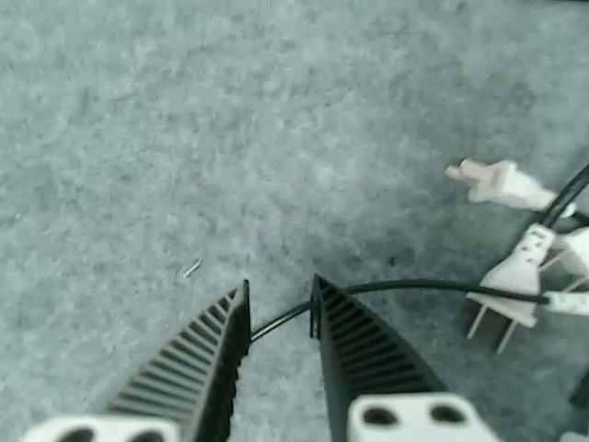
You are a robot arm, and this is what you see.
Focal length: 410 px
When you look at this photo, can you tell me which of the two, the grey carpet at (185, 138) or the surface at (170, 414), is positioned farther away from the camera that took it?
the grey carpet at (185, 138)

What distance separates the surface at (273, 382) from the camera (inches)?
6.8 in

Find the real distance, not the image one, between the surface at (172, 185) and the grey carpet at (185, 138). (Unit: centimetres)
2.3 cm

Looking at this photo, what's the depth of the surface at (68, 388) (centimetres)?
17.5 cm

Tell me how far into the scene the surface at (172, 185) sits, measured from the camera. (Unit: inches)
7.4 in

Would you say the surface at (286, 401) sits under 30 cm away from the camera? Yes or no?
yes

